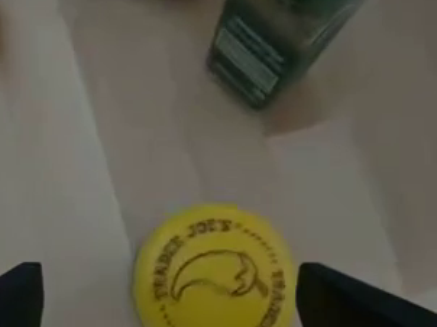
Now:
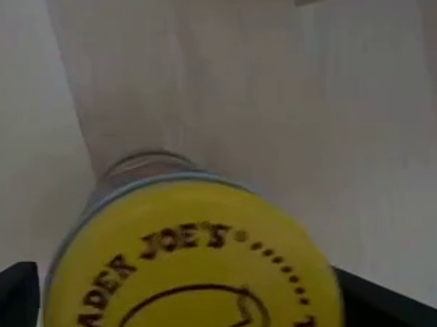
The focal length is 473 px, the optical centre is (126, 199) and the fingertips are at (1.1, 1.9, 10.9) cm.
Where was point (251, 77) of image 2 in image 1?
[240, 186]
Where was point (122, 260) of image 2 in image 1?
[178, 238]
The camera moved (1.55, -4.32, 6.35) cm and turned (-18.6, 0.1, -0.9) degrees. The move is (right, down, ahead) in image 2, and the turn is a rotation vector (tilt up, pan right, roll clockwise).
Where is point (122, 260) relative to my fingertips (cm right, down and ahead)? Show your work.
Match in image 1: (178, 238)
Lens distortion: small
Corrected for the turn = (178, 238) rotated by (18.6, -0.1, 0.9) degrees = (179, 83)
Disparity in y = 83 - 260 = -177 px
Pixels from centre = 83 - 199 = -116 px
Depth = (focal length * move down - pixels from centre * move ahead) / disparity = (473 * (-4.32) - (-116) * 6.35) / (-177) = (-2043.36 - (-736.6)) / (-177) = -1306.76 / (-177) = 7.4 cm
Right of the camera = (x - centre x) * depth / focal length = (122 - 126) * 7.4 / 473 = -0.1 cm
Down from the camera = (y - centre y) * depth / focal length = (260 - 199) * 7.4 / 473 = 1.0 cm
Offset = (right, down, depth) - fingertips = (-0.1, 1.0, 7.4) - (1.1, 1.9, 10.9) = (-1.2, -0.9, -3.5) cm
Between the fingers? no
